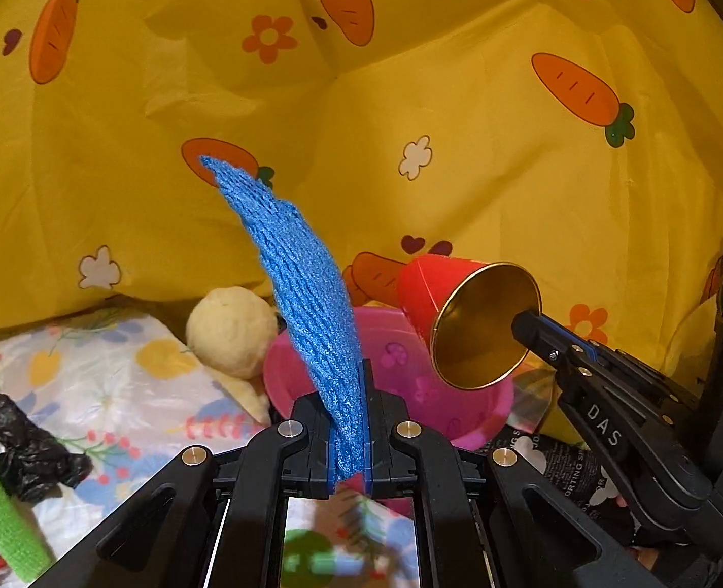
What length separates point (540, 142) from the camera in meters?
0.32

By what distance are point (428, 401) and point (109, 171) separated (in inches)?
20.37

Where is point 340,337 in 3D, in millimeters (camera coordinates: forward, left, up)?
(101, 7, -14)

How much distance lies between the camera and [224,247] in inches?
19.39

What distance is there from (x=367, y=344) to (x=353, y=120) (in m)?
0.36

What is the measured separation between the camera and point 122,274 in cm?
31.0

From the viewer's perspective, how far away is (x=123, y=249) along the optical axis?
1.013 ft

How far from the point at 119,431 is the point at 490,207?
1.715 ft

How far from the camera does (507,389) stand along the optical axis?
25.8 centimetres

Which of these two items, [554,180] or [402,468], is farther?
[554,180]

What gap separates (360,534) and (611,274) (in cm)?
42.1

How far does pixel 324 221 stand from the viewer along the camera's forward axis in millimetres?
547

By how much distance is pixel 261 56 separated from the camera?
1.132 ft

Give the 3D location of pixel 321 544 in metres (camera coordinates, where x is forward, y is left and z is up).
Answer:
(0.177, 0.028, -0.191)

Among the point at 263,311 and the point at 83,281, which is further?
the point at 263,311

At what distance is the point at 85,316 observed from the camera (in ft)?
1.04

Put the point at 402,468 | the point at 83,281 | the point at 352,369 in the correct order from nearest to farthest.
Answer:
the point at 402,468 < the point at 352,369 < the point at 83,281

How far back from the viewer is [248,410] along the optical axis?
384mm

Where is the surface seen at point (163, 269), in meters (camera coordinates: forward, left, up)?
(0.379, 0.286, 0.036)

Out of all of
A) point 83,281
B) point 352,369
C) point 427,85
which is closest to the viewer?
point 352,369

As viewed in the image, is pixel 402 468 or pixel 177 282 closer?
pixel 402 468

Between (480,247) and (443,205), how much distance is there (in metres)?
0.08

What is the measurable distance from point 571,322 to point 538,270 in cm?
9.3
